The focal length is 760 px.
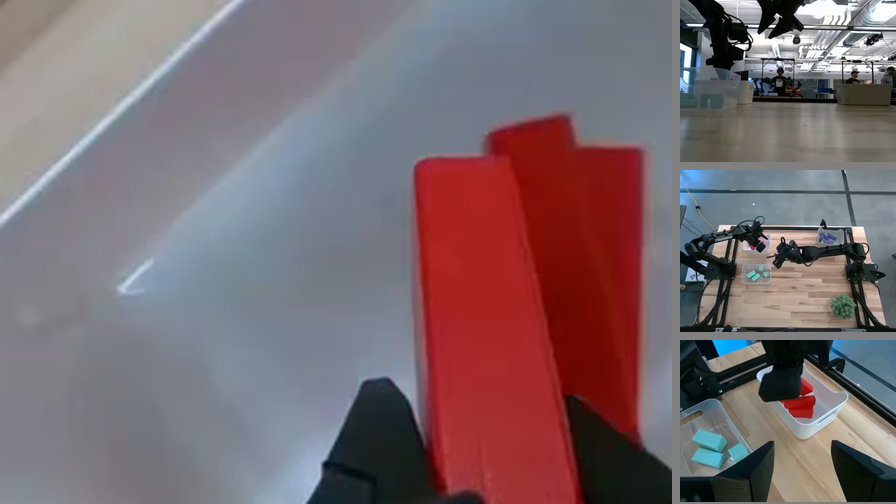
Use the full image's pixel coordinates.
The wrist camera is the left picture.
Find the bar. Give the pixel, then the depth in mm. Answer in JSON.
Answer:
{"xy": [489, 377], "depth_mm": 85}

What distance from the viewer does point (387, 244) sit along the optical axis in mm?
184

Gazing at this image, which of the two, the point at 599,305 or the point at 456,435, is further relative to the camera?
the point at 599,305

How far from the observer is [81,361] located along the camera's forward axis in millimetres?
201

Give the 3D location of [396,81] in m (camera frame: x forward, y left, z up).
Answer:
(0.183, -0.015, 0.040)

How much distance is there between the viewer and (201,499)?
19.6 cm

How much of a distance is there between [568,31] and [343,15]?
0.176ft

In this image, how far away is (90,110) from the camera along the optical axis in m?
0.200

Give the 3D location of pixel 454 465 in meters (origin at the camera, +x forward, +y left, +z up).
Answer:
(0.077, -0.012, -0.022)

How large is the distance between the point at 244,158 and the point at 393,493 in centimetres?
13.2

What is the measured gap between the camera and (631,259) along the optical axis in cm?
15.1

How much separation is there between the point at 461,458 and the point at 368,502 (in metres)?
0.014

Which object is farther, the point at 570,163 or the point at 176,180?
the point at 176,180

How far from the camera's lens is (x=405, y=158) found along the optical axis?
18.3 cm

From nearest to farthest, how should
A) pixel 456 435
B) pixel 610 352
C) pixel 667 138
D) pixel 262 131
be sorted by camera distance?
pixel 456 435 < pixel 610 352 < pixel 667 138 < pixel 262 131

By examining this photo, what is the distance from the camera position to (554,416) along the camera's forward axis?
0.080 m

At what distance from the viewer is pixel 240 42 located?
0.188m

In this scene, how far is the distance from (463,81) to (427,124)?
1.3 cm
